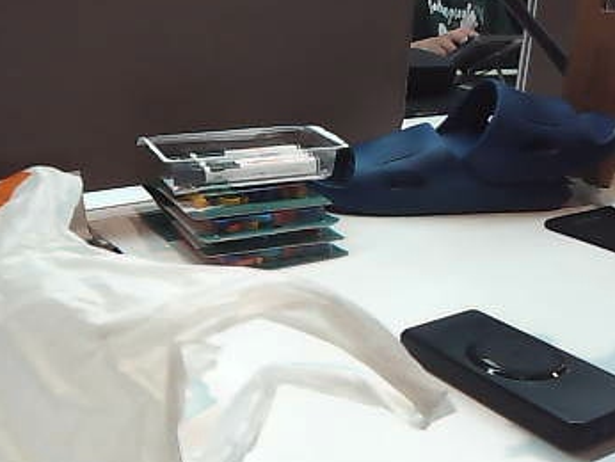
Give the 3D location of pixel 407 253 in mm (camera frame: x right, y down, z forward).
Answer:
(88, 20, 721)

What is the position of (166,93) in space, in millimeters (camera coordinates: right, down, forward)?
(-142, -138, 817)

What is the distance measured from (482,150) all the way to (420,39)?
4.533ft

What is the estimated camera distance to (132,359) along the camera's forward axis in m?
0.23

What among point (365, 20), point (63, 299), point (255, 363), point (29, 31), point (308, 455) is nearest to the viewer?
point (63, 299)

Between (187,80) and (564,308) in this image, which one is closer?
(564,308)

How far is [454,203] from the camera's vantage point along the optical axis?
82.5 cm

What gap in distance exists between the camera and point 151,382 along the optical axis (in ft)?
0.74

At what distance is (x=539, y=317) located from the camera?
0.60 metres

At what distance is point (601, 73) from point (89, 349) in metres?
0.80

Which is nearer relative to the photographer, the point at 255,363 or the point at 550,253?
the point at 255,363

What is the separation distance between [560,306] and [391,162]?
0.865 feet

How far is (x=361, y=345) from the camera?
0.26m

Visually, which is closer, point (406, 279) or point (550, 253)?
point (406, 279)

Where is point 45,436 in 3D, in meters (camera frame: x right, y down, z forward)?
(-0.081, 0.063, 0.239)

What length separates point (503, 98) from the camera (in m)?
0.83

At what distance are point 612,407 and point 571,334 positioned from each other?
13.0cm

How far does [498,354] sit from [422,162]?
1.145ft

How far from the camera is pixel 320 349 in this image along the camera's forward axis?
1.771ft

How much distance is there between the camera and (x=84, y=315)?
233 millimetres

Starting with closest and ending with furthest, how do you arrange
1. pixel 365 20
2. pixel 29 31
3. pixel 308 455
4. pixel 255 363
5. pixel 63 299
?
pixel 63 299 < pixel 308 455 < pixel 255 363 < pixel 29 31 < pixel 365 20

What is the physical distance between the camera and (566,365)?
488 millimetres

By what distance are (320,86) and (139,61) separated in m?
0.22
